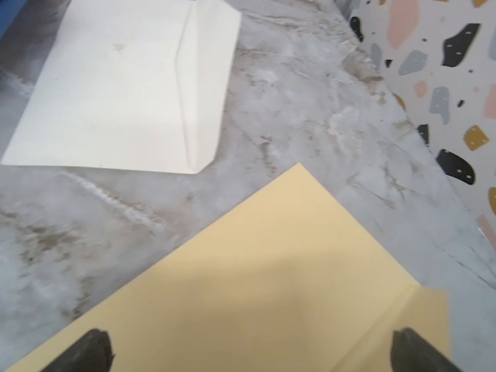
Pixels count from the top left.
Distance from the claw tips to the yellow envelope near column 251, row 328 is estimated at 2 inches.
